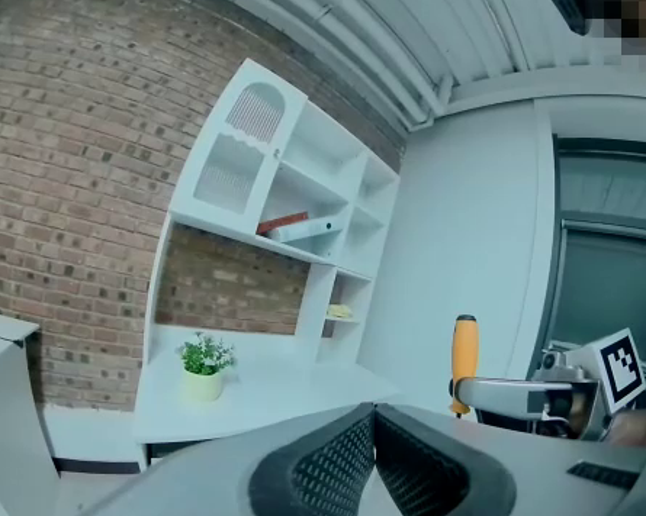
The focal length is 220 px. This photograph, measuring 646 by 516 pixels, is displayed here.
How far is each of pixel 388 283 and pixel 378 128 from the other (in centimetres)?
120.0

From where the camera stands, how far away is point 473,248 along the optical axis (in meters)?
1.054

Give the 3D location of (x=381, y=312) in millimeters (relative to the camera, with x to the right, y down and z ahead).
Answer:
(387, 366, 1411)

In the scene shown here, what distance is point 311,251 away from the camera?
118.7cm

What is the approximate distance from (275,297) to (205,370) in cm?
66.4

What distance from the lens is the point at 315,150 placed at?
3.975 ft

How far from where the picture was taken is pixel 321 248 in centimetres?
113.8

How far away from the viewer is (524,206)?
2.905 ft

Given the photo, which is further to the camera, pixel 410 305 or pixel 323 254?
pixel 410 305

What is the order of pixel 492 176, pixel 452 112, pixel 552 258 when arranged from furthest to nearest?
1. pixel 452 112
2. pixel 492 176
3. pixel 552 258

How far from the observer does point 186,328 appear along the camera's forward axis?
89.8cm

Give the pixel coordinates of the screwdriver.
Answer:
(463, 361)

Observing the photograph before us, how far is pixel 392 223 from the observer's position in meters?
1.586

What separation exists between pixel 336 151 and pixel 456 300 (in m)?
1.071

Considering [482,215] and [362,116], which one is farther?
[362,116]

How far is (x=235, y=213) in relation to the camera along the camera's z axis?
775 mm

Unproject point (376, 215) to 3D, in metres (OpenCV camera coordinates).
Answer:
(0.286, -0.240, 1.180)

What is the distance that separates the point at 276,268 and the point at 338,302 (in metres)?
0.427
